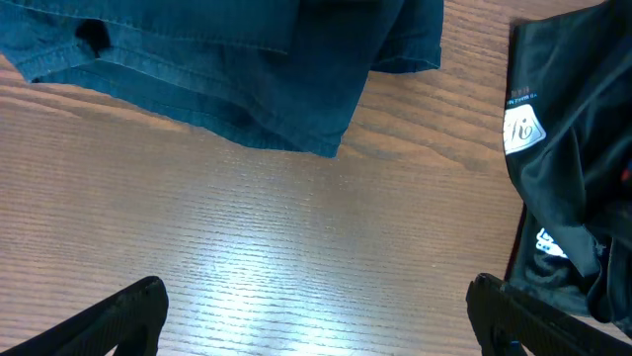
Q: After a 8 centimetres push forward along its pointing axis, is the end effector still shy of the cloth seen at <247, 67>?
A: Yes
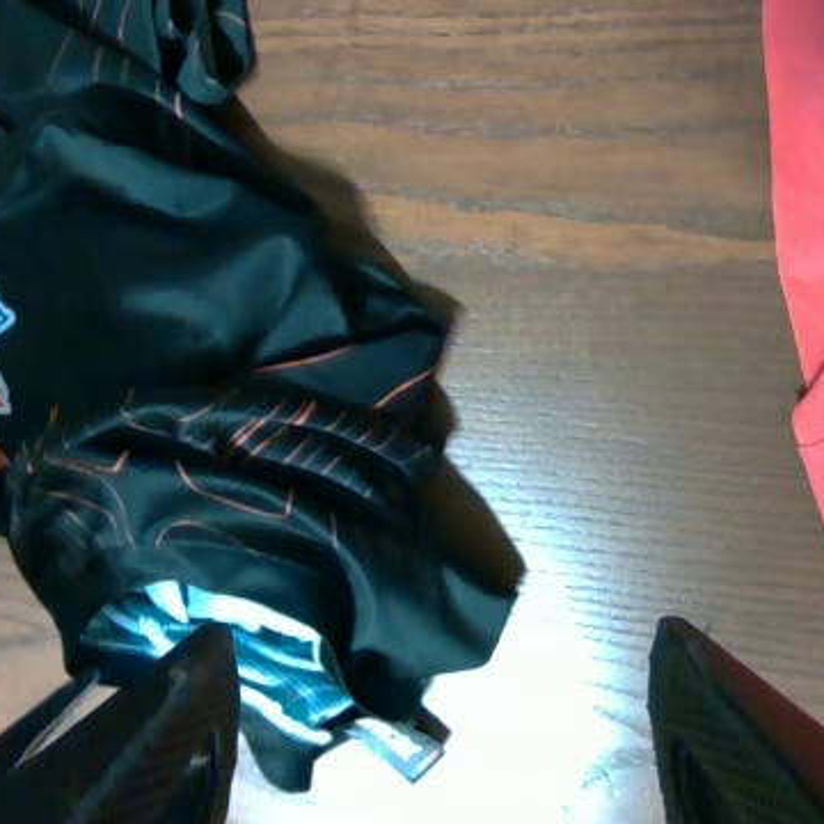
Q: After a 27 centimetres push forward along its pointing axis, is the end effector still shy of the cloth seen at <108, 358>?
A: No
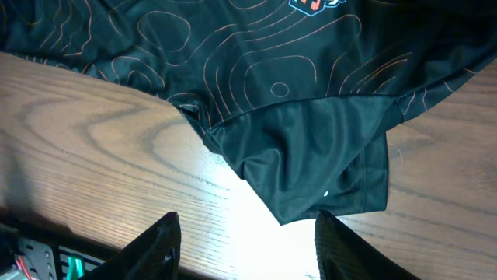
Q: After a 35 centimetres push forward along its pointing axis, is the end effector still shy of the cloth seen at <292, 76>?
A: No
